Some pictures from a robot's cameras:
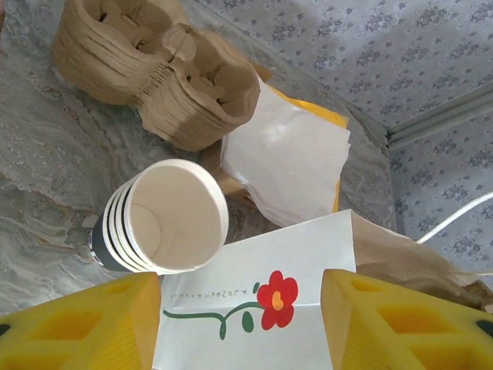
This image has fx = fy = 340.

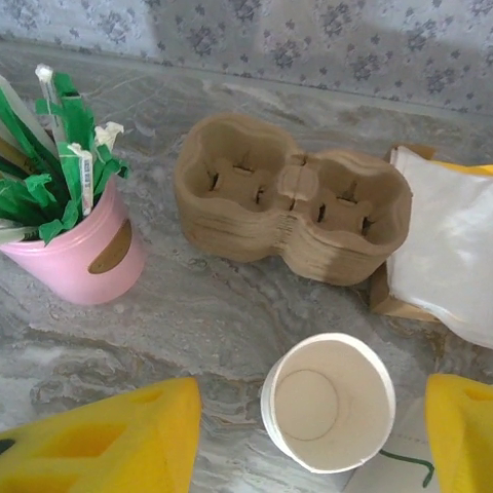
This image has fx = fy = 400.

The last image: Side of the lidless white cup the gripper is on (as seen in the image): left
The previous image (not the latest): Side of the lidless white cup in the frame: left.
